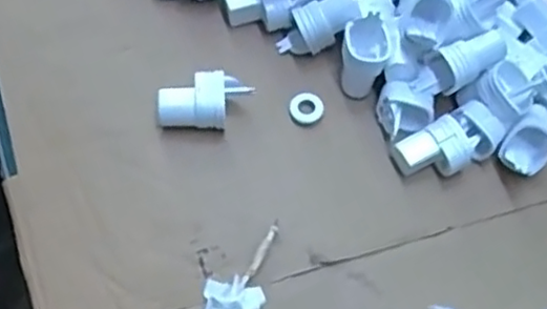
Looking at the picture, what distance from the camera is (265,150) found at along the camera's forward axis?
0.46 meters

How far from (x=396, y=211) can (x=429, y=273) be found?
0.04 meters

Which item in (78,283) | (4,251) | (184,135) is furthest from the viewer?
(4,251)

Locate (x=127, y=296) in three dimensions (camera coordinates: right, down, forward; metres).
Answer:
(-0.086, 0.084, 0.410)

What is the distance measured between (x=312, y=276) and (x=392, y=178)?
0.296 ft

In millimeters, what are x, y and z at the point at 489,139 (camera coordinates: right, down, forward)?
(145, -10, 462)

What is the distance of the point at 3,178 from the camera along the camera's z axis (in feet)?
1.43

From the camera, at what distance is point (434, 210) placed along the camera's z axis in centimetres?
46.0

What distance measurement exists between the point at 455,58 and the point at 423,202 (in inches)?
3.81

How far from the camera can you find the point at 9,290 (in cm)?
110.3

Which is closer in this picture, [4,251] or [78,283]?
[78,283]

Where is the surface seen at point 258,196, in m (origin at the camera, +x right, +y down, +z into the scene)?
(-0.009, 0.026, 0.442)

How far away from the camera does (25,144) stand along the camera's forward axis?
444mm

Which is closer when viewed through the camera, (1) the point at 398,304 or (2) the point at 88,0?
(1) the point at 398,304

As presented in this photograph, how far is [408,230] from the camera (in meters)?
0.45

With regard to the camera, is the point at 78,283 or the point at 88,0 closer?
the point at 78,283

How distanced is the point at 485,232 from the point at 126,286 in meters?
0.23

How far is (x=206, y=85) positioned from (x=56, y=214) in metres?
0.12

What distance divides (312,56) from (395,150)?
93 mm

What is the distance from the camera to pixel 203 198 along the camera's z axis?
0.44 metres

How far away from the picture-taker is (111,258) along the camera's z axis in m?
0.42

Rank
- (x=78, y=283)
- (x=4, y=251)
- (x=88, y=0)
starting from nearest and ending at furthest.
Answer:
1. (x=78, y=283)
2. (x=88, y=0)
3. (x=4, y=251)

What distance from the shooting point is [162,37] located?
48.7 centimetres
